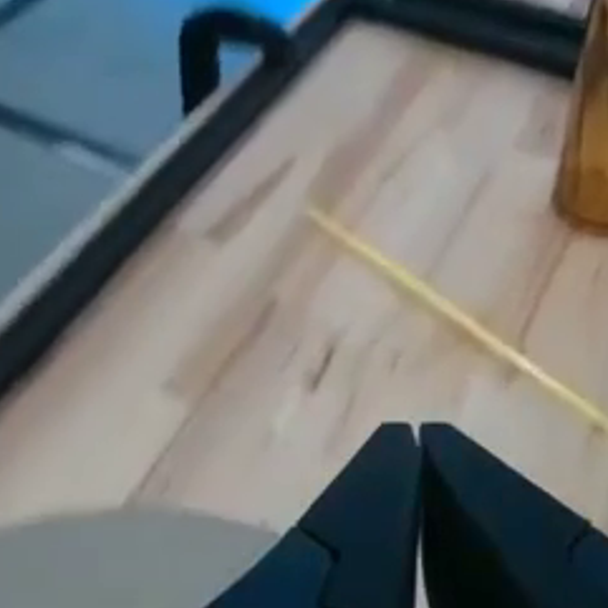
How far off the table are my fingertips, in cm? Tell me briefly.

The fingertips are 28.1 centimetres off the table.

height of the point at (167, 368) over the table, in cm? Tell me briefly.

The point at (167, 368) is 0.0 centimetres above the table.

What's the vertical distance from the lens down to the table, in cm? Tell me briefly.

The camera is 37.7 centimetres above the table.

